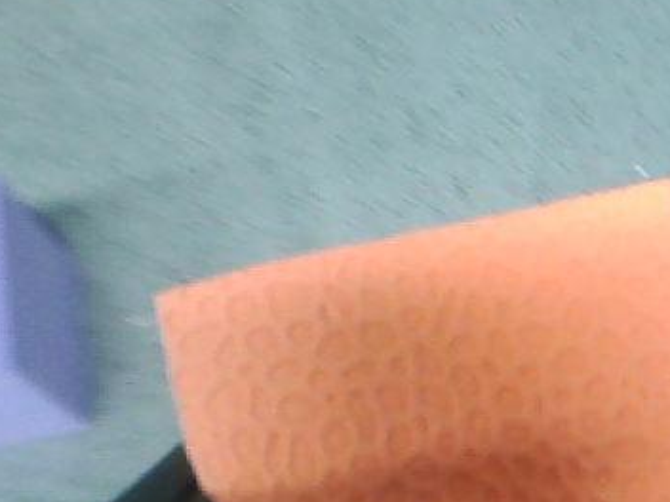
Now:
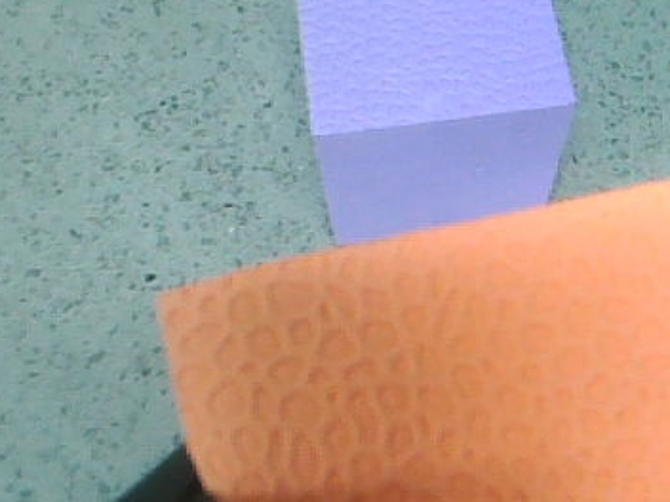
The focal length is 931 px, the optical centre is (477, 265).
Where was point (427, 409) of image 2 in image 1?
moved
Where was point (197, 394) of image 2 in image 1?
moved
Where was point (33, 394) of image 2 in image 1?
out of view
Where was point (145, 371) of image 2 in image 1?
out of view
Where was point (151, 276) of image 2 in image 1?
out of view
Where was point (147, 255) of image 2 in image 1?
out of view
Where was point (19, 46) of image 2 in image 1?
out of view
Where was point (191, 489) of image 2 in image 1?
on the gripper
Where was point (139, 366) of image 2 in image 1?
out of view
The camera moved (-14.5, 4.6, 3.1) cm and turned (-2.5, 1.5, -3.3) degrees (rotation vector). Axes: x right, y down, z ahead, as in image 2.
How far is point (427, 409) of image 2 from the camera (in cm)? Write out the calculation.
Same point in image 1: it moved, so can't triangulate
Depth ≈ 9.4 cm
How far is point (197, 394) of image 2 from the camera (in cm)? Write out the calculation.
Same point in image 1: it moved, so can't triangulate
Depth ≈ 9.3 cm
